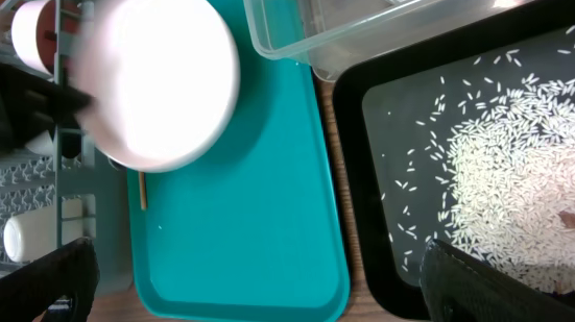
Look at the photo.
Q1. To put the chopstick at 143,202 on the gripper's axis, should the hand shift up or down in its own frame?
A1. down

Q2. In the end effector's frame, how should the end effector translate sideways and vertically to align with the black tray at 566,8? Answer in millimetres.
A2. right 185 millimetres; up 55 millimetres

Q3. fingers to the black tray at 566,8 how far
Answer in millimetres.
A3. 242 millimetres

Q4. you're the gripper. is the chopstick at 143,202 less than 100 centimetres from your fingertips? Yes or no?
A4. yes

